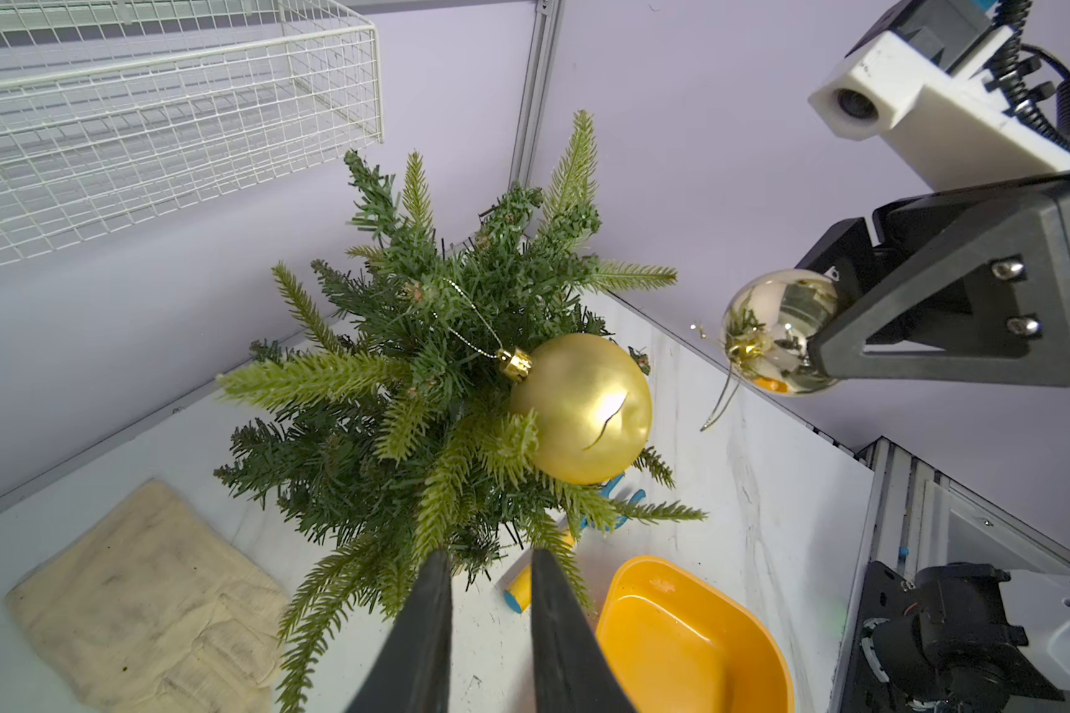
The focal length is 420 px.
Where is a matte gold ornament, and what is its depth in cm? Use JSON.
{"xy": [583, 406], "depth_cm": 15.3}
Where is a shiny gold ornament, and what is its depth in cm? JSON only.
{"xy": [775, 333], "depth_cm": 19.9}
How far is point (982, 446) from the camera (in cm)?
56.1
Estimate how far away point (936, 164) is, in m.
0.201
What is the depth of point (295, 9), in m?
0.391
